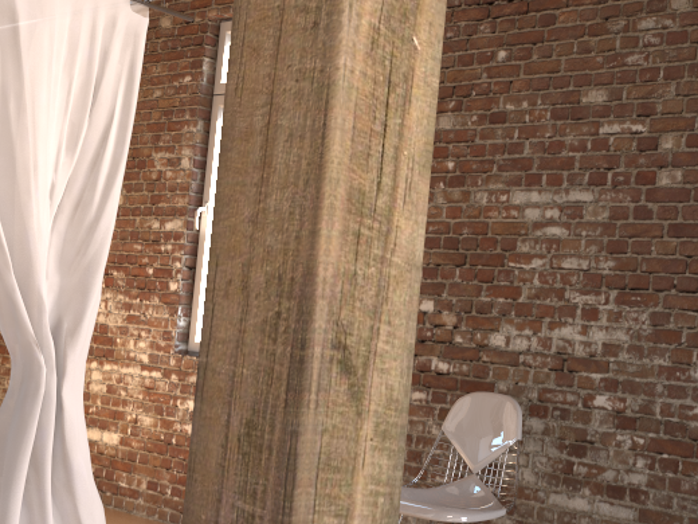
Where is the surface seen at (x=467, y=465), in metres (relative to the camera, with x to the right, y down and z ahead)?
(0.48, 0.81, 4.72)

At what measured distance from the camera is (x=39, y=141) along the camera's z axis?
3.52m

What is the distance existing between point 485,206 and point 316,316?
3094 millimetres

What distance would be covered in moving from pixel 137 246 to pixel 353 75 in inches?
183

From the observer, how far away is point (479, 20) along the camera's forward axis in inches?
202

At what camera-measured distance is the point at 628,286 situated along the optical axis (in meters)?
4.53

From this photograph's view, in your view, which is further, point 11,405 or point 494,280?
point 494,280

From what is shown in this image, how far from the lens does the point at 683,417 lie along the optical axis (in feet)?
14.2

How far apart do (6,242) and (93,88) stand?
0.58 m

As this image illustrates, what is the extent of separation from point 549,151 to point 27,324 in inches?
90.1

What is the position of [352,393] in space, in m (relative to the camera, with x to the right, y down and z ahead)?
(0.01, 0.23, 2.07)

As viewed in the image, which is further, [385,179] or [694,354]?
[694,354]

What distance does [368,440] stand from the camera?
2.11m

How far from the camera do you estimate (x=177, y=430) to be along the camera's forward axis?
616cm

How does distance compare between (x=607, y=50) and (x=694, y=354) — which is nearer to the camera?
(x=694, y=354)

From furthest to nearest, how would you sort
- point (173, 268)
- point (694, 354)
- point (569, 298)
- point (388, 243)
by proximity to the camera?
point (173, 268), point (569, 298), point (694, 354), point (388, 243)

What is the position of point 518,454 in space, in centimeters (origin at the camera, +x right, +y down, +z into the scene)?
(66, 74, 455)

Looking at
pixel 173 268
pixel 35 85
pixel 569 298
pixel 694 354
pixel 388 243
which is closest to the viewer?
pixel 388 243

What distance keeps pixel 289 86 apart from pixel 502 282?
9.67 ft

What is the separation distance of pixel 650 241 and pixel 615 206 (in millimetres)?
208

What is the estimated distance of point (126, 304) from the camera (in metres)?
6.55

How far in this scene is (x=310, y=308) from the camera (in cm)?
200

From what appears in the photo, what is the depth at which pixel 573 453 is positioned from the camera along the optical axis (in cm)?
460
